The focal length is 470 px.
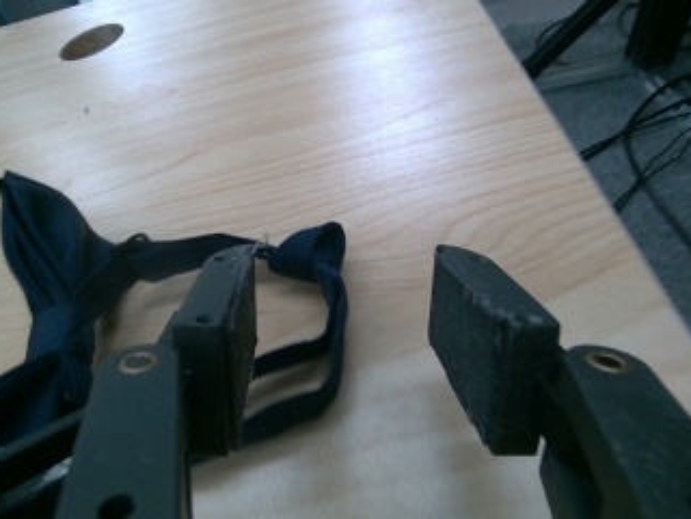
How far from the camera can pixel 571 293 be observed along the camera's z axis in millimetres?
141

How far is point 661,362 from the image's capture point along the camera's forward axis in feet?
0.41

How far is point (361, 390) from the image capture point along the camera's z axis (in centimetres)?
13.3

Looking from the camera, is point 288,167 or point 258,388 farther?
point 288,167

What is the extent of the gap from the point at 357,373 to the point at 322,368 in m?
0.01

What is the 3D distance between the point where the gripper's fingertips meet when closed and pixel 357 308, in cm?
3.9

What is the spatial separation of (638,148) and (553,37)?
15.26 inches

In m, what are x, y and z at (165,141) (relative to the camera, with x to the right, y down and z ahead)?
(-0.089, -0.058, 0.225)

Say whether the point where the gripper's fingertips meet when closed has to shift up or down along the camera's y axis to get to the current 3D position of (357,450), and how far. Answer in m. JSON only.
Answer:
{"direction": "down", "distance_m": 0.044}

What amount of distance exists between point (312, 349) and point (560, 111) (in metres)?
1.29

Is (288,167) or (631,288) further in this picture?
(288,167)

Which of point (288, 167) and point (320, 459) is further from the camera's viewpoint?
point (288, 167)

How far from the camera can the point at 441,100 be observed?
0.679ft

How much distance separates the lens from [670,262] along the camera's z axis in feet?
2.99

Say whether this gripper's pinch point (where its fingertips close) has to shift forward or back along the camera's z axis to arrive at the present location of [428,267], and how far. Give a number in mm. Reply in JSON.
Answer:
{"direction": "forward", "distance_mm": 43}

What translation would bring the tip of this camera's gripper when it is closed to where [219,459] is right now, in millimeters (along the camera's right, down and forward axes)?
(-35, 49, 15)

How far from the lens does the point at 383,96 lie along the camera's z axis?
21.7 cm

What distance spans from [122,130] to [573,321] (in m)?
0.23

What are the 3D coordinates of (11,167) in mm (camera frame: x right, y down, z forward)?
(-179, -49, 236)

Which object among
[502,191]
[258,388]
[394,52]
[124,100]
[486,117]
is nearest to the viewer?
[258,388]

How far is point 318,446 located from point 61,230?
0.358ft

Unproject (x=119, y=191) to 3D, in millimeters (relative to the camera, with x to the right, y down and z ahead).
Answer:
(-104, -31, 207)

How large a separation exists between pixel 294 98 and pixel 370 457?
171 millimetres

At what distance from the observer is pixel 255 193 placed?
191 mm

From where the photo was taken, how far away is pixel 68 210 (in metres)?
0.15

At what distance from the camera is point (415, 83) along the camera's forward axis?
0.22 meters

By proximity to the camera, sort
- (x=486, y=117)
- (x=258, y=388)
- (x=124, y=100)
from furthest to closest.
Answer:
(x=124, y=100)
(x=486, y=117)
(x=258, y=388)
